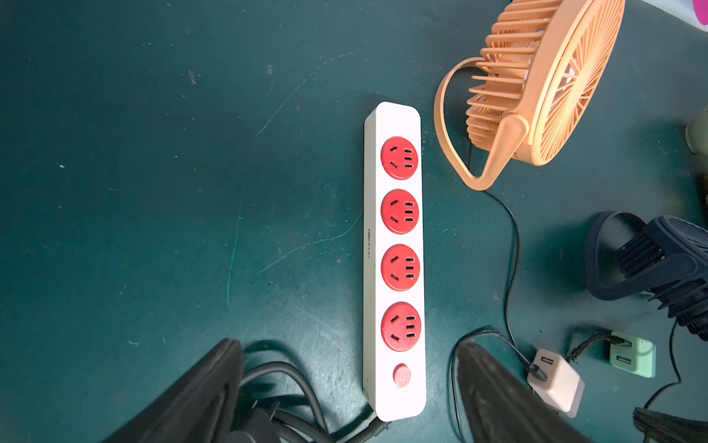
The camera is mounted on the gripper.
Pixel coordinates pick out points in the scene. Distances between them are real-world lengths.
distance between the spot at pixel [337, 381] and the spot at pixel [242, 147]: 0.200 m
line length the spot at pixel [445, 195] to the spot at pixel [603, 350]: 0.285 m
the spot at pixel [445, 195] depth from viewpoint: 0.260 m
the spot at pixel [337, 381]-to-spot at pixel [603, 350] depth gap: 0.100 m
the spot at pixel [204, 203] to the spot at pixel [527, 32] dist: 0.275 m
